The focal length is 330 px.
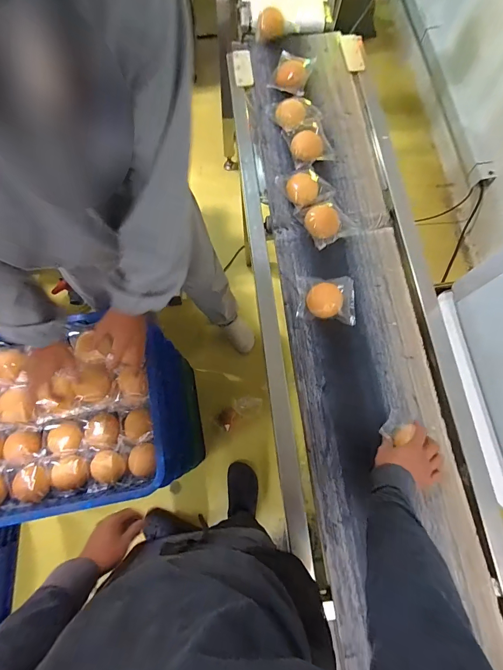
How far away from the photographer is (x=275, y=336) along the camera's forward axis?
740 mm

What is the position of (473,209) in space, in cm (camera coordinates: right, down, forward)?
(105.4, -59.4, 156.7)

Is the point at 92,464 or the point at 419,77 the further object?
the point at 419,77

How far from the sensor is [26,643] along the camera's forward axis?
351 millimetres

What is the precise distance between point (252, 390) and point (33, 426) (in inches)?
31.20

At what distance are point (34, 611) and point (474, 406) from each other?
3.074 ft

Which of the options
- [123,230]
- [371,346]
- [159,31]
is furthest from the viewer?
[371,346]

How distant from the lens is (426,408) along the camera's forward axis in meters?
0.700

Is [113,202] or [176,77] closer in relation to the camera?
[176,77]

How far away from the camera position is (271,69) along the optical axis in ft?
3.081

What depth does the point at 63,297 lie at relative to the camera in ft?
4.529

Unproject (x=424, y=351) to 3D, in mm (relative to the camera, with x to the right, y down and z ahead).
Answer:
(381, 36, 727)

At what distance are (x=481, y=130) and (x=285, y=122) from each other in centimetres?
116.8

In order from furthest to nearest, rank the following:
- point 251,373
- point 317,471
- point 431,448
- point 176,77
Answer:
point 251,373 → point 317,471 → point 431,448 → point 176,77

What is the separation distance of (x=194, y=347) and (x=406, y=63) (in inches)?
73.82

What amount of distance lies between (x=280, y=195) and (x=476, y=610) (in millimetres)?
940

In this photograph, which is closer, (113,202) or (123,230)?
(113,202)

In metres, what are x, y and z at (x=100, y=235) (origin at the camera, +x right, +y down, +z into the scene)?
(-0.243, -0.160, 0.533)

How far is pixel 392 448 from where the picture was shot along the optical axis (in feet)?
1.994

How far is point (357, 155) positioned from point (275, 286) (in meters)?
0.448

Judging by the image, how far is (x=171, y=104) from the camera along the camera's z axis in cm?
36.5

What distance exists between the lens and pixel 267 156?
891mm

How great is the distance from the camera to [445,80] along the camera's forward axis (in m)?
1.606
